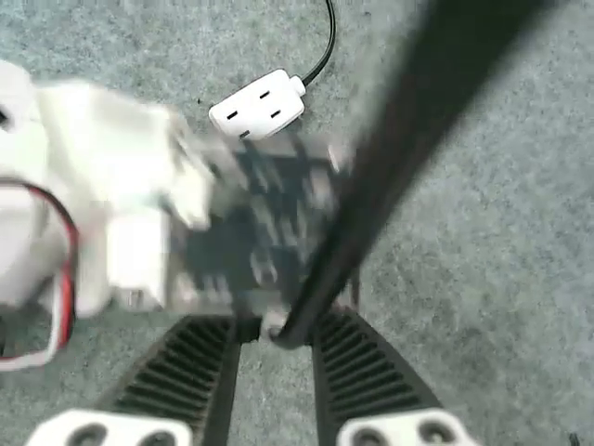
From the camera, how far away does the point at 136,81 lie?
25.1 cm

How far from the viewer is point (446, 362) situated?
25.2 centimetres

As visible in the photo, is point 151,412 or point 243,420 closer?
point 151,412

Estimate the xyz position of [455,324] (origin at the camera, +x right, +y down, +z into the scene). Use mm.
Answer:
(91, 62, 255)

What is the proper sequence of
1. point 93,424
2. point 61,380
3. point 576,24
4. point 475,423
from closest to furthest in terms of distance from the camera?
point 93,424, point 61,380, point 475,423, point 576,24

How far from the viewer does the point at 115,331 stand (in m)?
0.232

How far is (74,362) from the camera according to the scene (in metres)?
0.228

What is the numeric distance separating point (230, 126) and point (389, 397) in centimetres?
18.4

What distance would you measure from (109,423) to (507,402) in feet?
0.818

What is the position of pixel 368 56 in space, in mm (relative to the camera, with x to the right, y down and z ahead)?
(40, -108, 271)

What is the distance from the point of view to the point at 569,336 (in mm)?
263

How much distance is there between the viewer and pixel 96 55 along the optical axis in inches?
9.85

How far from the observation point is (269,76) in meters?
0.242

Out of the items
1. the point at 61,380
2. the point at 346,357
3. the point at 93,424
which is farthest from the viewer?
the point at 61,380

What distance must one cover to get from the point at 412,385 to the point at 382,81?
0.734 feet

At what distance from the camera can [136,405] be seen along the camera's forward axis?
0.079m

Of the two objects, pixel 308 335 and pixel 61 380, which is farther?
pixel 61 380

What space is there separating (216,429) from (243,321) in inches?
1.30

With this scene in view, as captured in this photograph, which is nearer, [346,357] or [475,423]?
[346,357]

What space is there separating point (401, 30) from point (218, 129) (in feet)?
0.454

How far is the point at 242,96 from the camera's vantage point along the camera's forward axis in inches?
9.30

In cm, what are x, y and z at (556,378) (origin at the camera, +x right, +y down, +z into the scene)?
(15.4, 9.5, 25.8)

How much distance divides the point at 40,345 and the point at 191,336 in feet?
0.578
